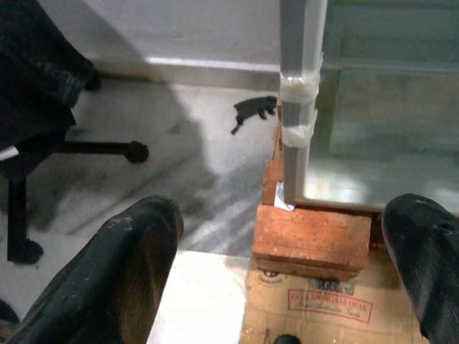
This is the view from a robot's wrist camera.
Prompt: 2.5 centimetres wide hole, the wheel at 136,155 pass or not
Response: No

